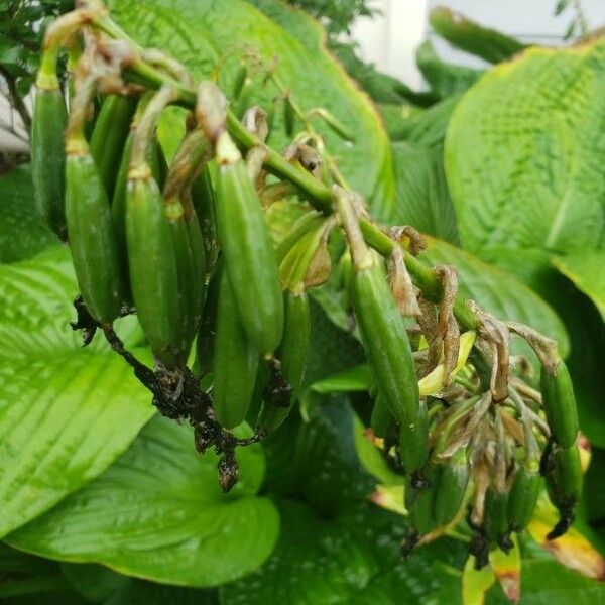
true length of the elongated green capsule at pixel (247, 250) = 4.4 cm.
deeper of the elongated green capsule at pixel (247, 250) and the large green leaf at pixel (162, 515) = The large green leaf.
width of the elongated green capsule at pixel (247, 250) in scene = 1.0 cm.
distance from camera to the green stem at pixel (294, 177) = 27.2 cm.
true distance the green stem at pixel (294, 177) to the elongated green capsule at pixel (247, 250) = 3.5 cm.
